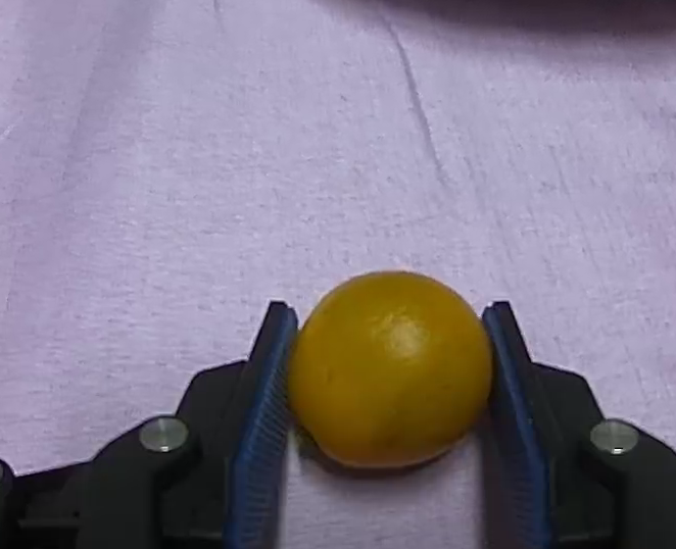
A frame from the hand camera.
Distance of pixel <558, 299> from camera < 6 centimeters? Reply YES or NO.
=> NO
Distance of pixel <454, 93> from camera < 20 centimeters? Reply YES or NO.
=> YES
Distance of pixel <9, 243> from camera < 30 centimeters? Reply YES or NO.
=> YES
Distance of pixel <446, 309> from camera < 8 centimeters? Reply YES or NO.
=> NO
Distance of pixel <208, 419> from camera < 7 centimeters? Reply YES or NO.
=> NO
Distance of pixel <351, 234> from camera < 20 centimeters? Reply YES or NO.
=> YES
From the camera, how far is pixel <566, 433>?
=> 8.1 centimeters
